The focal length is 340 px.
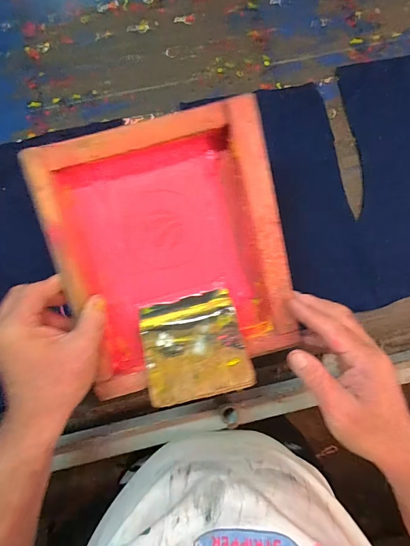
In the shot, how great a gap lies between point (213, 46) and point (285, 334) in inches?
17.43

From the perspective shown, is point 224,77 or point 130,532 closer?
point 130,532

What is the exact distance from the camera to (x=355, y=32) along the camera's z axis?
52.7 centimetres

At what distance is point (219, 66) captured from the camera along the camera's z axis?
51.0cm

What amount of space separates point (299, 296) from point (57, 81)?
0.467 meters

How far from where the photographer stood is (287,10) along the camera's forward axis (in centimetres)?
52.9

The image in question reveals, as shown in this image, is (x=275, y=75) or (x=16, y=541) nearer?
(x=16, y=541)

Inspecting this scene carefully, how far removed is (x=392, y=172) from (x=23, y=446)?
0.558m

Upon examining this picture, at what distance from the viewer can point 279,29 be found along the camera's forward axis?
0.524 meters

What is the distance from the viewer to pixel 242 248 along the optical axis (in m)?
0.387

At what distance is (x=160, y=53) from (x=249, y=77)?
0.140 metres

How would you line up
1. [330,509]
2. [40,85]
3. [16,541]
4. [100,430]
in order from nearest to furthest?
[16,541], [330,509], [100,430], [40,85]

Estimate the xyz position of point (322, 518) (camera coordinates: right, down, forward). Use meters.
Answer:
(0.107, 0.225, 0.312)

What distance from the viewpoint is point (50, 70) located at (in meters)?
0.508

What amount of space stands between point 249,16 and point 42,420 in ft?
1.998

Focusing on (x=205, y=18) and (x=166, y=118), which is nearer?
(x=166, y=118)

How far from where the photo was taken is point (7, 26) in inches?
20.15

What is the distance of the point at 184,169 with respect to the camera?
1.219 feet

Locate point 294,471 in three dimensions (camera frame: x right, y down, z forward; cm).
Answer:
(9.4, 20.8, 35.6)

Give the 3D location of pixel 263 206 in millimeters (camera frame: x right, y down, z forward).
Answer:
(58, -66, 339)

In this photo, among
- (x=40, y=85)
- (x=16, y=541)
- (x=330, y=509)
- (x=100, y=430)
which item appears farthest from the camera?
(x=40, y=85)

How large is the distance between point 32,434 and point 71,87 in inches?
18.34

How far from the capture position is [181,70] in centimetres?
51.2
